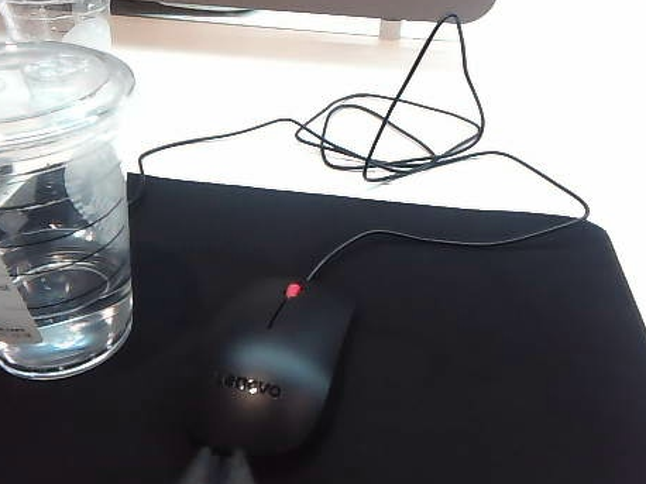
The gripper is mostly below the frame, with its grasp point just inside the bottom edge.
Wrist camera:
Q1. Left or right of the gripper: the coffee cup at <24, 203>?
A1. left

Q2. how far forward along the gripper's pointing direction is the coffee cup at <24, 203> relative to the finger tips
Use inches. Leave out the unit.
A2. 5.4

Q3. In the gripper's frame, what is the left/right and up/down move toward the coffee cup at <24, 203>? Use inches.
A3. 3.4 left; 1.2 down

